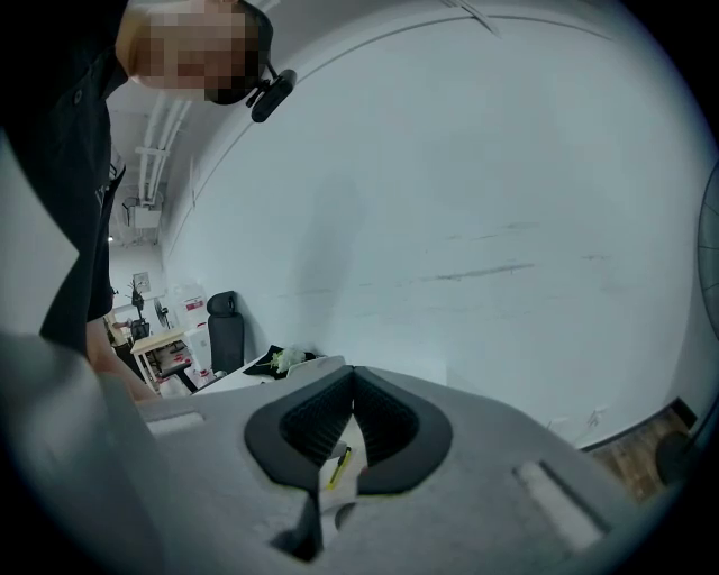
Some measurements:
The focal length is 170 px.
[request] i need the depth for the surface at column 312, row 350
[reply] 0.774 m.
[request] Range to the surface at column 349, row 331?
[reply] 0.657 m.
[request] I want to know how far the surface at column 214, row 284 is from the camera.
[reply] 1.218 m.
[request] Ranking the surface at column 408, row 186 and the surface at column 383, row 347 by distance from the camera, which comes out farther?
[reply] The surface at column 383, row 347.
